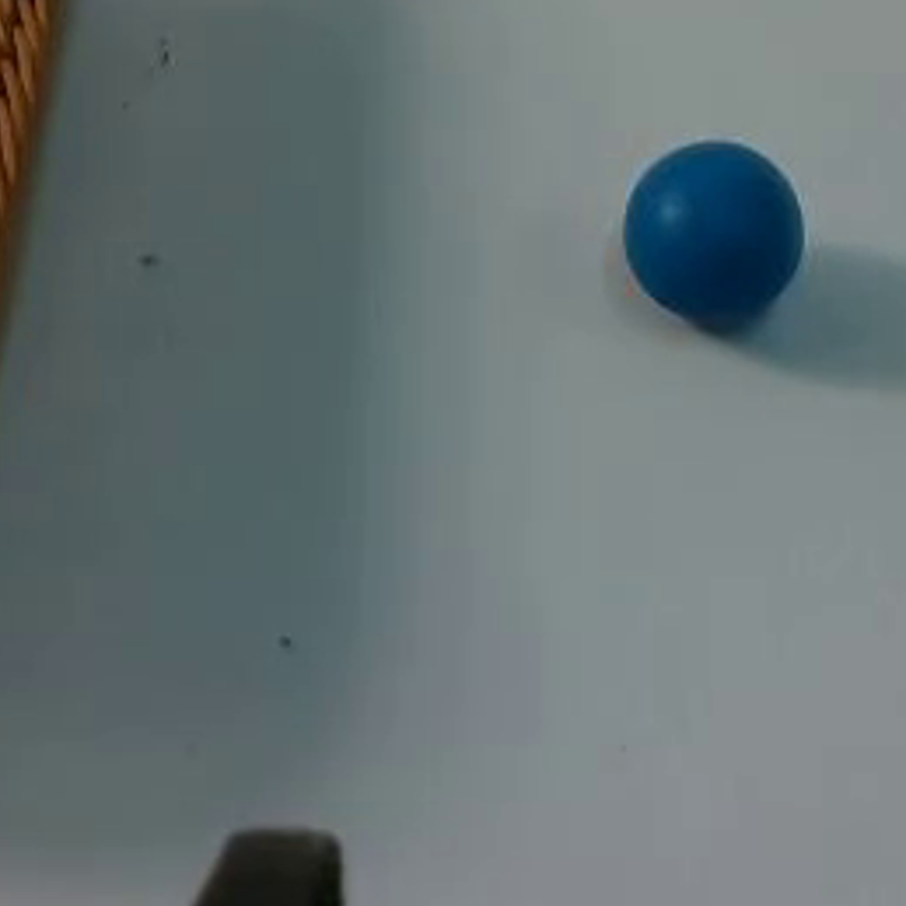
(1) To back away from the blue ball at [711, 232], should the gripper move toward the right or left side of the image?
Solution: left
(2) Is the blue ball at [711, 232] closer to the image's right edge than to its left edge?
Solution: yes
